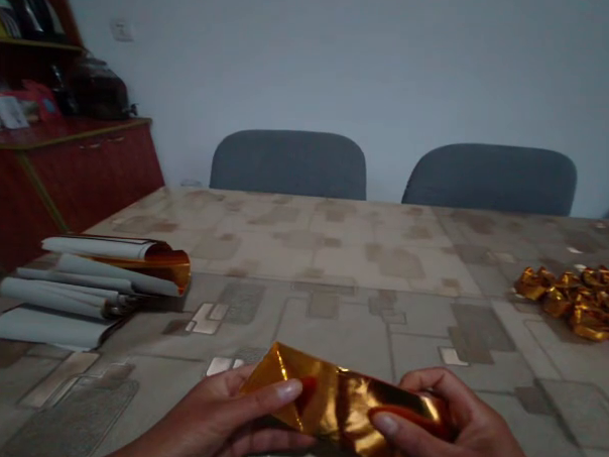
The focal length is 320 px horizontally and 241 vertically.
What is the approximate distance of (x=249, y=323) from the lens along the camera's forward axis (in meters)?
0.36

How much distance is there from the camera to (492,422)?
179mm

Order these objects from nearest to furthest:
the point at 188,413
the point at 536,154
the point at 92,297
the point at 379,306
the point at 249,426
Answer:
the point at 188,413
the point at 249,426
the point at 92,297
the point at 379,306
the point at 536,154

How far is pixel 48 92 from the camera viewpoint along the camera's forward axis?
149.0cm

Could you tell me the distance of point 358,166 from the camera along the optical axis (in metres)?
0.85

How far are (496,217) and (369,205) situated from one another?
0.28 metres

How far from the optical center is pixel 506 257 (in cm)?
53.5

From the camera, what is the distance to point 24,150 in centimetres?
108.3

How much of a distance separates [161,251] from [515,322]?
460 millimetres

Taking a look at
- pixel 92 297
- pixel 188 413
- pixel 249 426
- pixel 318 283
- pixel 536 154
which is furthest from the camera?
pixel 536 154

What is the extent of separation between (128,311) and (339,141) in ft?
2.27

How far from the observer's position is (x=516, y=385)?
0.954ft

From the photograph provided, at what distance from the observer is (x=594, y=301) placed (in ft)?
1.29

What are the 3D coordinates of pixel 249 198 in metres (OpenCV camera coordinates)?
(-0.127, -0.091, 0.752)

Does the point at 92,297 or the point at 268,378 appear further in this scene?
the point at 92,297

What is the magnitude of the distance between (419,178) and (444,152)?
9.3cm

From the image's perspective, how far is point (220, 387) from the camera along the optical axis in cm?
21.5

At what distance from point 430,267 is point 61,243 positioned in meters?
0.51

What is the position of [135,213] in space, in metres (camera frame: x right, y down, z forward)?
(-0.331, -0.036, 0.636)

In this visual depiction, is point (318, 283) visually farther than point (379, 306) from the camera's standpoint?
Yes

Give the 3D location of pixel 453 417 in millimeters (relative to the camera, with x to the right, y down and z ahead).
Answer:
(100, 168, 195)

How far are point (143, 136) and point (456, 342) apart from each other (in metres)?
1.88

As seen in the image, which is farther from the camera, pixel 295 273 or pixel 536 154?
pixel 536 154
